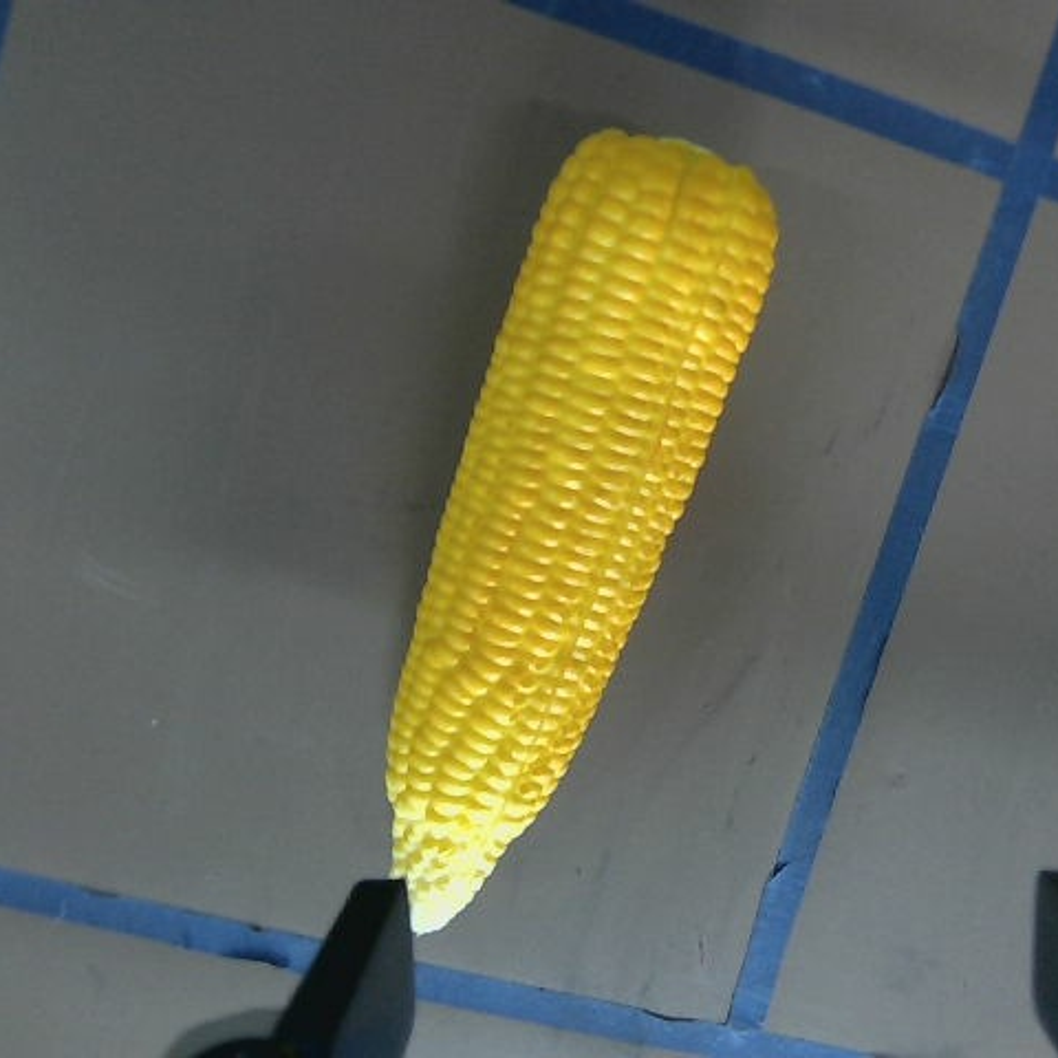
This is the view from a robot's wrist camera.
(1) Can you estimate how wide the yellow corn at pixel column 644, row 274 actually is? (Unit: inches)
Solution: About 1.8 in.
